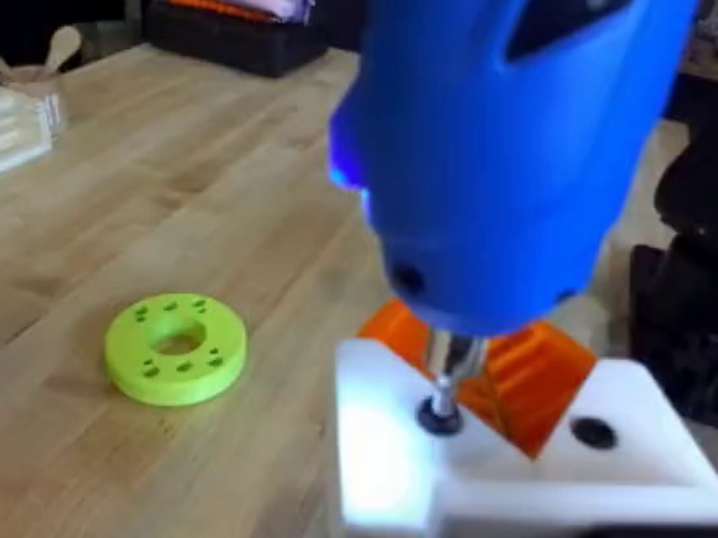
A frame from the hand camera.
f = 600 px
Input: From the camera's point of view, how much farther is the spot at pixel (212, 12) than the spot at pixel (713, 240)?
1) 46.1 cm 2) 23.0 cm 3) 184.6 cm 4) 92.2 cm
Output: 1) 46.1 cm
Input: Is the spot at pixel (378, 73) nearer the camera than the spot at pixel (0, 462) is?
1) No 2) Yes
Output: 2) Yes
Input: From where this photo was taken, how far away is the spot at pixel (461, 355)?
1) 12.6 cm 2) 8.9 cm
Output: 1) 12.6 cm
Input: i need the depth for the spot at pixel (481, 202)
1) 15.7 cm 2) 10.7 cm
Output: 2) 10.7 cm
